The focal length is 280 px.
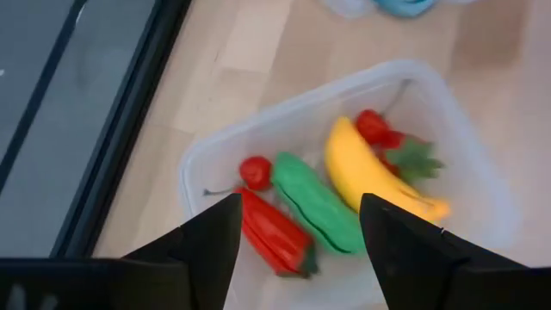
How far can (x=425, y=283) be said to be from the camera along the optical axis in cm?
6.7

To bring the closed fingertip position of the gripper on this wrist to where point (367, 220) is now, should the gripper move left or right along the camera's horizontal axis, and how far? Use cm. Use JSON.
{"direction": "right", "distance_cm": 2.1}

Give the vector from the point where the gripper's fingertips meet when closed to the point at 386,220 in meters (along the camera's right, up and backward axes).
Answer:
(0.023, 0.000, 0.025)

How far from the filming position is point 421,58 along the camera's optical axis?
0.227 m

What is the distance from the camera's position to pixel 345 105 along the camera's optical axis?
7.66 inches

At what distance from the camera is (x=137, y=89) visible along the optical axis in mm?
245

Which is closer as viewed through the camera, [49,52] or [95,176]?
[95,176]

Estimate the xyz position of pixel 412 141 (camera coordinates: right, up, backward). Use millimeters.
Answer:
(87, 11, -180)

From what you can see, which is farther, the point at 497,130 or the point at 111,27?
the point at 111,27

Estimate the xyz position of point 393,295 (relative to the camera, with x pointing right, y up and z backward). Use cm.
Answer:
(3.4, -4.1, -8.2)

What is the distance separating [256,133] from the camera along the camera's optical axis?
21.6 cm

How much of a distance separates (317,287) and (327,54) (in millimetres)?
187

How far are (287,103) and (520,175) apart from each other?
17.3 centimetres

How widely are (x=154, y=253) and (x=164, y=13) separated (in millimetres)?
265

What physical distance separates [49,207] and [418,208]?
1262 mm

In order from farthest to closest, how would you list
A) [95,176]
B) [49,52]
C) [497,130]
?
[49,52]
[95,176]
[497,130]

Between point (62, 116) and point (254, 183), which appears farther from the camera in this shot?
point (62, 116)

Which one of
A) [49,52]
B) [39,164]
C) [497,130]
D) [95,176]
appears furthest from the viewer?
[49,52]

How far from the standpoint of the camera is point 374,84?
195mm

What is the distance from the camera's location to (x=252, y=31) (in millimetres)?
257

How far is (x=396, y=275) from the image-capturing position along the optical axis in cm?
8.0

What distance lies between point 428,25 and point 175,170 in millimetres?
246

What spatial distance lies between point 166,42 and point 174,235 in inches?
9.54

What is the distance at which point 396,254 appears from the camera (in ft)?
0.261

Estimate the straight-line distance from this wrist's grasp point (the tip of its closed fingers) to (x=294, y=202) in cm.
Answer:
8.1

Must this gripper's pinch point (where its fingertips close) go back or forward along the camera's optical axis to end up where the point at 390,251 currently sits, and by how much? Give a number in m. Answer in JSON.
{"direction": "back", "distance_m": 0.027}

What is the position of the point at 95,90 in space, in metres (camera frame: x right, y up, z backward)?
(-0.732, 0.269, -1.106)
